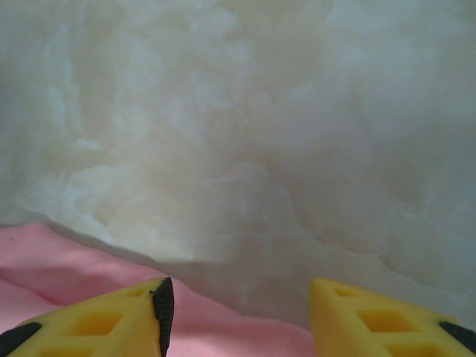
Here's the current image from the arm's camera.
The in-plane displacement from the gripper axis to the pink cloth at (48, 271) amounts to 3.8 in left and 1.3 in down.
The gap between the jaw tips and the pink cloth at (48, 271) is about 4.3 in.
